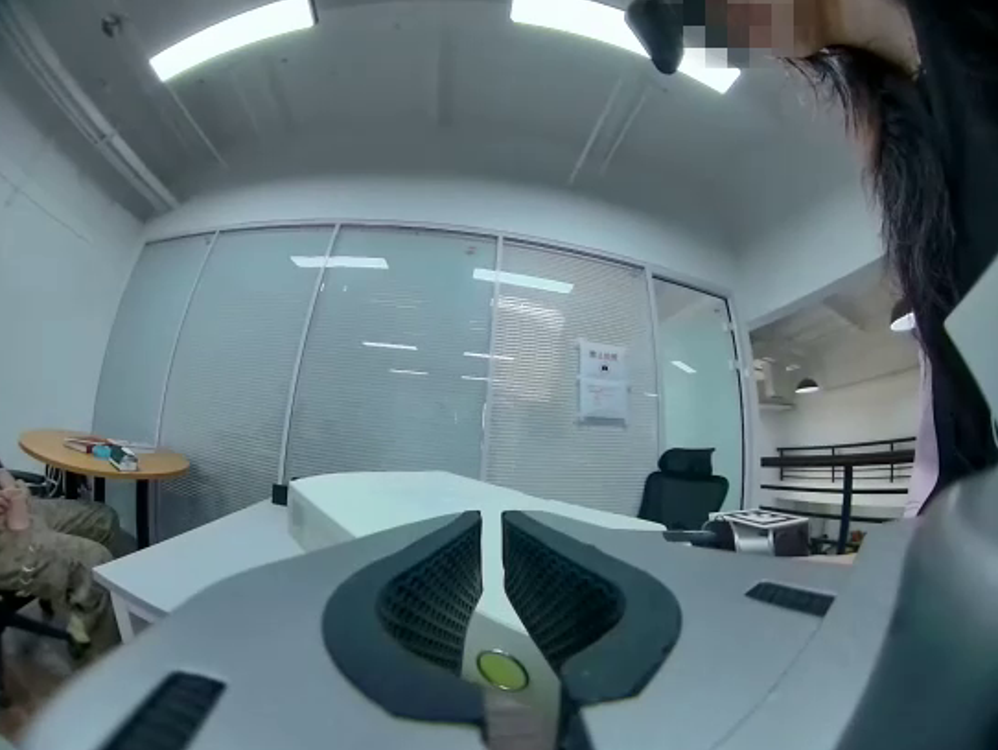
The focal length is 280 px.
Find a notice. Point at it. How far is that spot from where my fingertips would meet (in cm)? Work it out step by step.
Where the fingertips would meet: at (502, 508), depth ≈ 11.0 cm
Notice: at (603, 389), depth ≈ 153.0 cm
Forward = object depth − fingertip depth = 153.0 − 11.0 = 142.0 cm
Right of the fingertips ≈ 67.9 cm
Down from the fingertips ≈ 0.0 cm
Distance = √(forward² + right² + down²) = √(142.0² + 67.9² + 0.0²) = 157.4 cm
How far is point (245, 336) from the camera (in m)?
1.35
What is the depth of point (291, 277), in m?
1.46
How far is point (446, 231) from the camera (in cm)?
161.5
